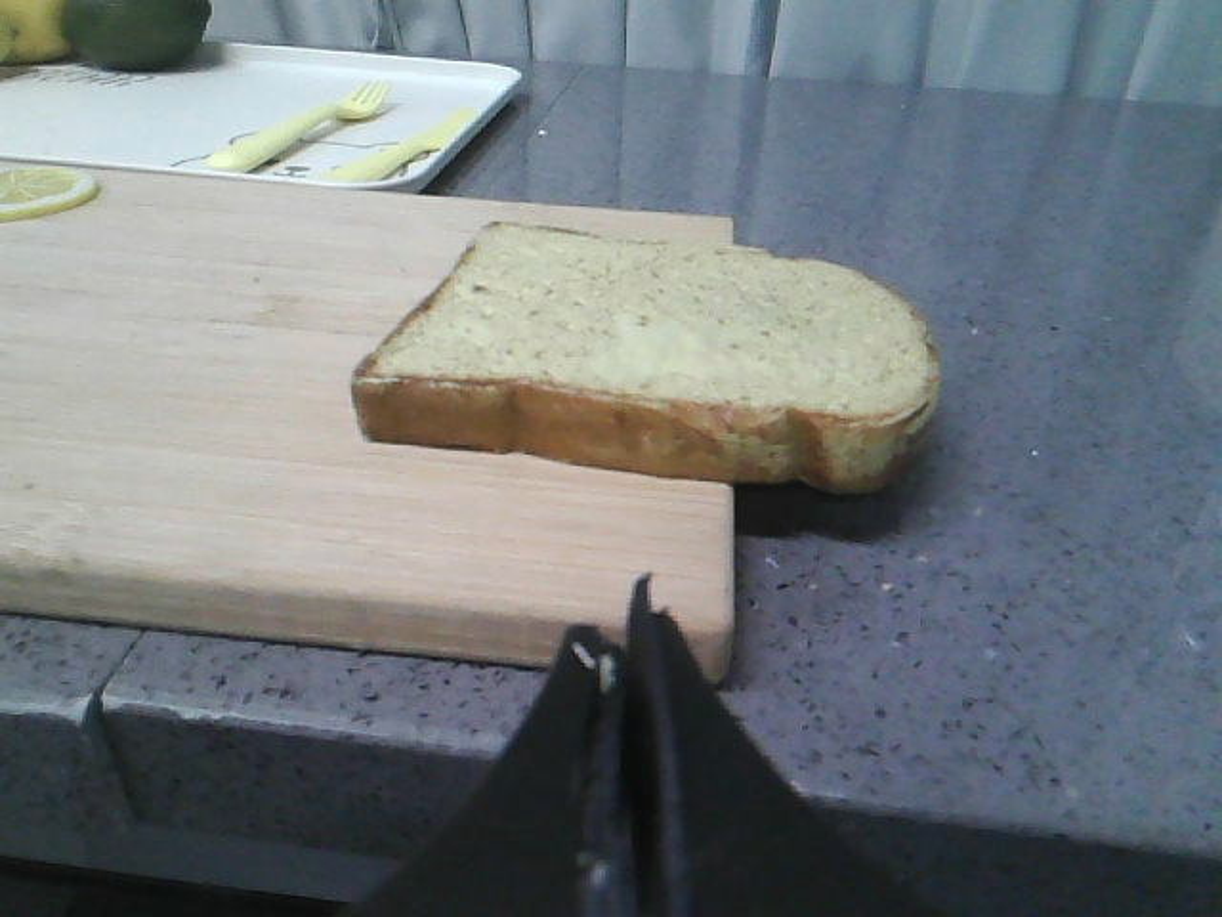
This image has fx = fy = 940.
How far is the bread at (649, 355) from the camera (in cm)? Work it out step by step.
True span ≈ 14.0 cm
Edges: (395, 331), (938, 384)
Span in the image = √((938 − 395)² + (384 − 331)²) = 546 px
Depth = focal length × true span / span in the image = 940 × 14.0 / 546 = 24.1 cm
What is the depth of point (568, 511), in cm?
21.6
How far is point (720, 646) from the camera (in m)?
0.189
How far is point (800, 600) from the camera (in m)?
0.216
